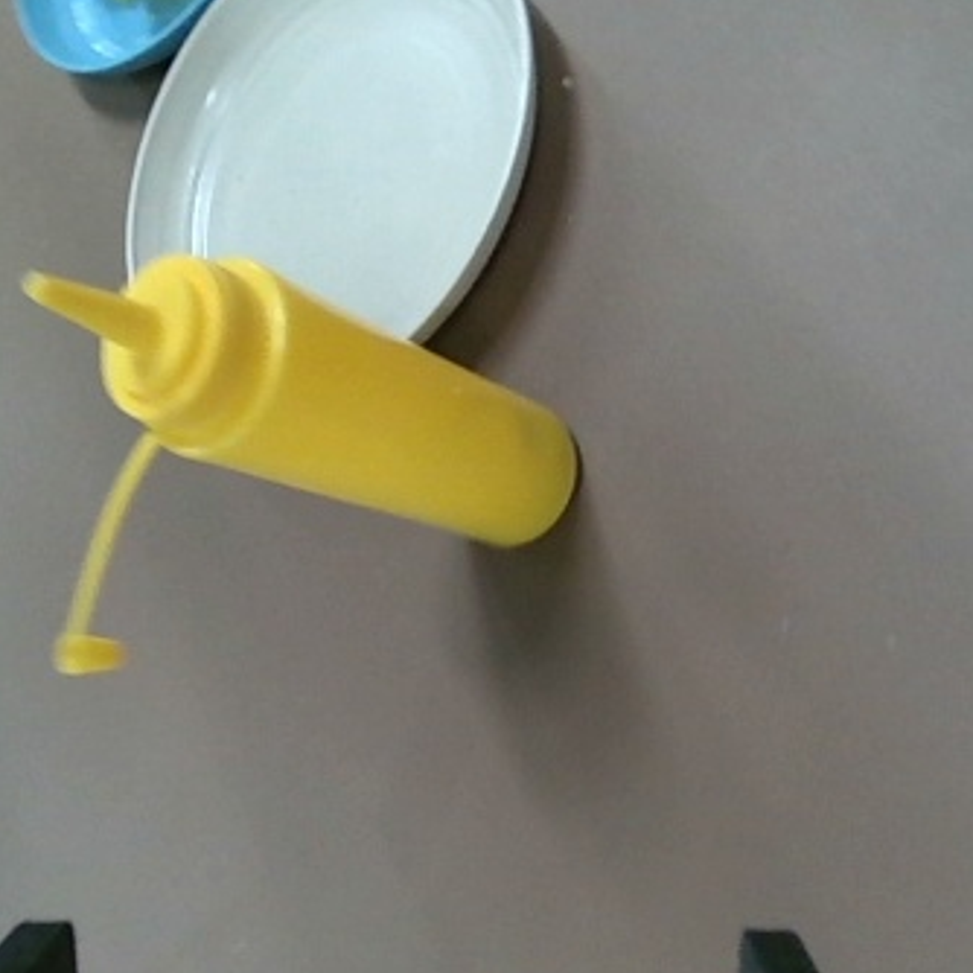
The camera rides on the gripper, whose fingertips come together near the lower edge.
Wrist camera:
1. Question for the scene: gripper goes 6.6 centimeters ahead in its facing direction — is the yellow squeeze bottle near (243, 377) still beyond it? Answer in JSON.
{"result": true}
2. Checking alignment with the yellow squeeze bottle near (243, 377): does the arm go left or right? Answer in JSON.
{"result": "left"}
